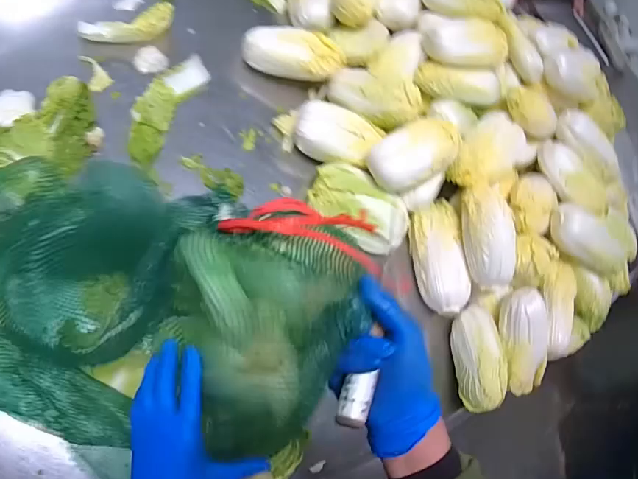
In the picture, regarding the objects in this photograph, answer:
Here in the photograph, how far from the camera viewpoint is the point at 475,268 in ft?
2.384

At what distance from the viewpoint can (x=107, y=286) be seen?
53.8 centimetres

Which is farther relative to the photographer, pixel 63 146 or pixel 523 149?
pixel 523 149

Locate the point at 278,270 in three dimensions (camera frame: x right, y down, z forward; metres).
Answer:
(-0.040, 0.030, 0.446)

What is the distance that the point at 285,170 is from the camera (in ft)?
2.472

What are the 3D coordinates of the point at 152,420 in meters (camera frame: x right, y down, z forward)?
(-0.157, 0.180, 0.397)

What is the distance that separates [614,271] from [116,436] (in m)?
0.890

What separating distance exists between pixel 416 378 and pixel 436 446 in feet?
0.219

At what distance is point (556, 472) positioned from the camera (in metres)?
1.895

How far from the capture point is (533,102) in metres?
0.751

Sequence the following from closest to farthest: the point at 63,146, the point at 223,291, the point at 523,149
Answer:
1. the point at 223,291
2. the point at 63,146
3. the point at 523,149

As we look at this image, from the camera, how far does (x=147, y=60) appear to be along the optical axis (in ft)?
2.347

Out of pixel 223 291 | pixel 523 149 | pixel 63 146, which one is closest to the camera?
pixel 223 291

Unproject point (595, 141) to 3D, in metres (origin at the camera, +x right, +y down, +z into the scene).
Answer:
(0.598, -0.200, 0.806)

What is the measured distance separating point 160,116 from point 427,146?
0.431m

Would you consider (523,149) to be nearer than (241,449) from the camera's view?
No

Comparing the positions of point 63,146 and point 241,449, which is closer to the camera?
point 241,449

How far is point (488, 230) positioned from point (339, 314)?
0.450 metres

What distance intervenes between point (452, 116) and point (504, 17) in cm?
28.7

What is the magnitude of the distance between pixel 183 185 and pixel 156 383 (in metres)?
0.344

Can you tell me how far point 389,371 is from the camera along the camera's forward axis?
13.91 inches

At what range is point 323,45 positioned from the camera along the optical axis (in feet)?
2.453

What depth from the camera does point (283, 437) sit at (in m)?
0.424
